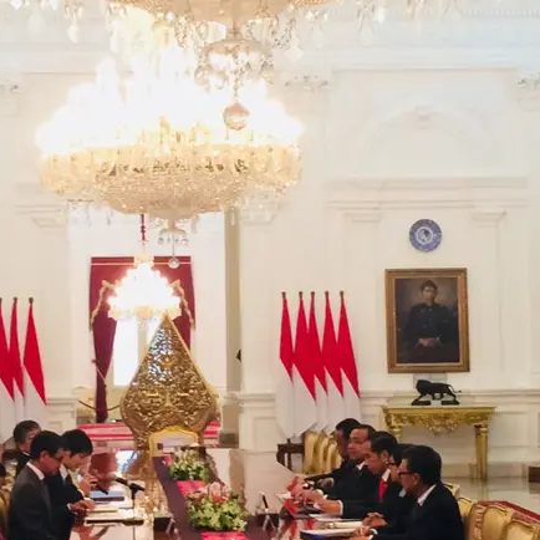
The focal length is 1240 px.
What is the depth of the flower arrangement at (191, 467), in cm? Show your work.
Edge pixels: (168, 467), (207, 467)
Real size across the line of sight ≈ 25.4 cm
Size in pixels = 207 − 168 = 39 px
Depth = focal length × real size ÷ size in pixels = 1240 × 25.4 ÷ 39 = 807.6 cm
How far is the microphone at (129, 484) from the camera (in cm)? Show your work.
Edge pixels: (111, 476), (143, 491)
Real size across the line of sight ≈ 21.9 cm
Size in pixels = √((143 − 111)² + (491 − 476)²) = 35 px
Depth = focal length × real size ÷ size in pixels = 1240 × 21.9 ÷ 35 = 775.9 cm
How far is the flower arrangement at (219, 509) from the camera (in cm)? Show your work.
Edge pixels: (186, 508), (244, 508)
Real size across the line of sight ≈ 28.2 cm
Size in pixels = 244 − 186 = 58 px
Depth = focal length × real size ÷ size in pixels = 1240 × 28.2 ÷ 58 = 602.9 cm
